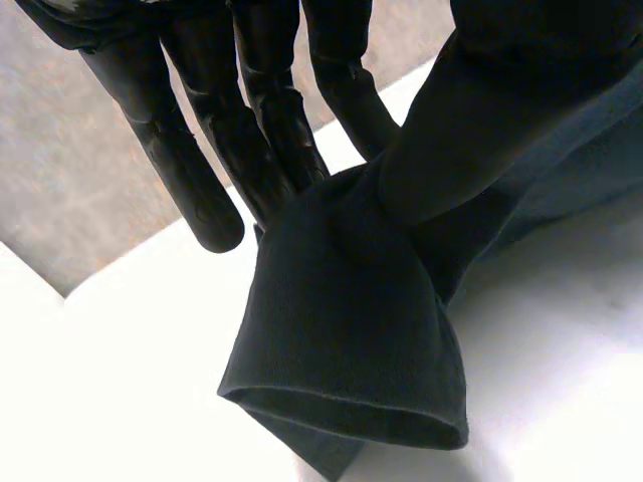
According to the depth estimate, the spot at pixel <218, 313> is 48.5 centimeters from the camera.
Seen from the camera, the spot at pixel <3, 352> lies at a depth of 54.5 centimeters.
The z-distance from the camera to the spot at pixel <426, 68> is 82.6 centimeters.
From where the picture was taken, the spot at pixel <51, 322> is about 66.2 centimeters away.
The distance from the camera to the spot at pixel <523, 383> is 27.4 centimeters.
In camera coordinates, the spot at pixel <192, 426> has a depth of 36.8 centimeters.
